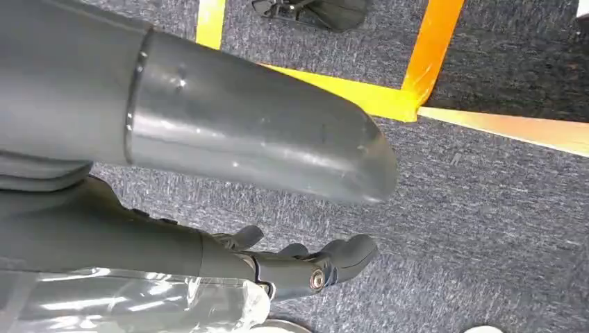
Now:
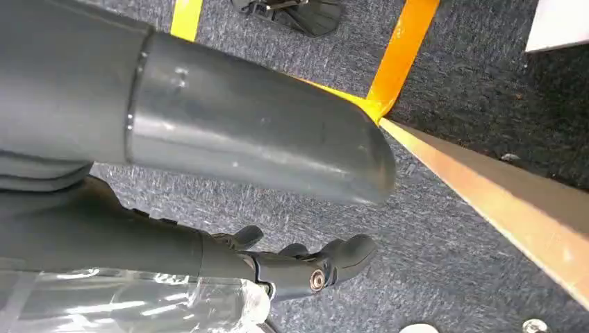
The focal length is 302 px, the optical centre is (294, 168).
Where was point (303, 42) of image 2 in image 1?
[330, 39]
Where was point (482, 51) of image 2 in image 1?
[525, 23]
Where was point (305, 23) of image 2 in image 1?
[329, 18]
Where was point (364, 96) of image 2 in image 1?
[399, 87]
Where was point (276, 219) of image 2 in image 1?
[316, 224]
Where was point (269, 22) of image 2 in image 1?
[293, 22]
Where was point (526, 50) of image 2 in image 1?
[578, 15]
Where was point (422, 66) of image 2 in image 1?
[459, 48]
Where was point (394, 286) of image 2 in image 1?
[449, 287]
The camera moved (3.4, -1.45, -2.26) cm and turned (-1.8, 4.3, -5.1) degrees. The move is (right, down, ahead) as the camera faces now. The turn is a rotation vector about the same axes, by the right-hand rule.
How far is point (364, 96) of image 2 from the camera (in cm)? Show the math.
Same point in image 1: (399, 87)
Lens distortion: small
Corrected for the turn = (399, 87) rotated by (1.8, -4.3, 5.1) degrees = (382, 87)
Parallax in x = 382 - 364 = 18 px
Pixels from centre = 382 - 294 = 88 px
Depth = (focal length * move right - pixels from centre * move ahead) / parallax = (302 * 3.4 - 88 * (-2.26)) / 18 = (1026.8 - (-198.88)) / 18 = 1225.68 / 18 = 68.1 cm
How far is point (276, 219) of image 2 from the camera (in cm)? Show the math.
Same point in image 1: (316, 224)
Lens distortion: small
Corrected for the turn = (316, 224) rotated by (1.8, -4.3, 5.1) degrees = (289, 215)
Parallax in x = 289 - 276 = 13 px
Pixels from centre = 289 - 294 = -5 px
Depth = (focal length * move right - pixels from centre * move ahead) / parallax = (302 * 3.4 - (-5) * (-2.26)) / 13 = (1026.8 - 11.3) / 13 = 1015.5 / 13 = 78.1 cm
